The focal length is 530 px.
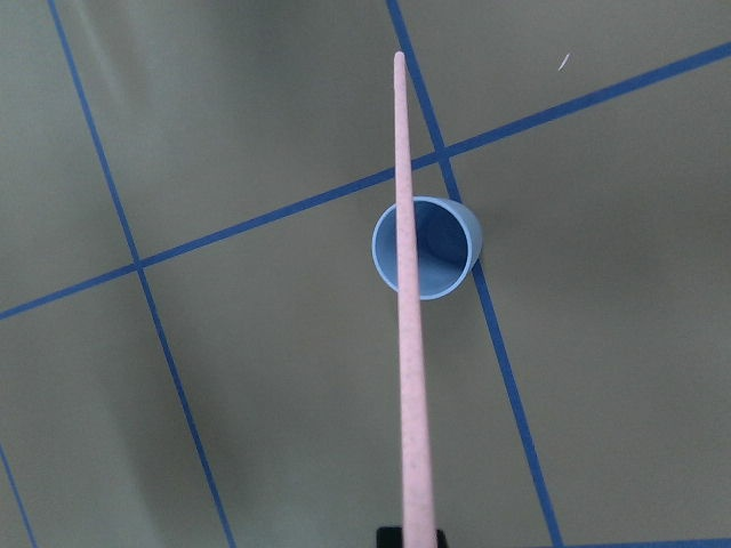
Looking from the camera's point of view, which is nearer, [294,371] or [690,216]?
[690,216]

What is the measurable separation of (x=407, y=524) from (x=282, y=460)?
0.538 metres

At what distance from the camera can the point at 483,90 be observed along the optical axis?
46.4cm

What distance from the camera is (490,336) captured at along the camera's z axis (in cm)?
50.0

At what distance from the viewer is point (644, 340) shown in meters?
0.449

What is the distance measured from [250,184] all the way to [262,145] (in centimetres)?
4.4

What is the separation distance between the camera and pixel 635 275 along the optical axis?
44.3cm

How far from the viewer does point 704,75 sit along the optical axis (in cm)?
40.0

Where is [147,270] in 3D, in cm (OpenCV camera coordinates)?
(-27.0, -0.3, 65.2)

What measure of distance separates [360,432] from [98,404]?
39.8cm

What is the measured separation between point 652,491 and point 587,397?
0.324ft

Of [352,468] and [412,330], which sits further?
[352,468]

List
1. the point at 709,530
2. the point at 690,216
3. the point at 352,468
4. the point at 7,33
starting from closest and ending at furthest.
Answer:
1. the point at 690,216
2. the point at 709,530
3. the point at 352,468
4. the point at 7,33

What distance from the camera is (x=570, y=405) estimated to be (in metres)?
0.482

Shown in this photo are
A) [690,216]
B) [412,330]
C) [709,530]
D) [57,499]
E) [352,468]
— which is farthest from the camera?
[57,499]

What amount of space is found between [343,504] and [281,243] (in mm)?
302

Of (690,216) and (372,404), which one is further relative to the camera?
(372,404)

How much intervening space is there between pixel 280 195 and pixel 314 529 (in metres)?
0.389

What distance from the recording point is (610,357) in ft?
1.516

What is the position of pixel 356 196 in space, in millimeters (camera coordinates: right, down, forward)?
(-10, -75, 528)

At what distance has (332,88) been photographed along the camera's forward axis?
517 mm

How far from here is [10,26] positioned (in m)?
0.672

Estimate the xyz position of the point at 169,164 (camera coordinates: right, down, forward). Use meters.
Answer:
(-0.228, -0.124, 0.611)
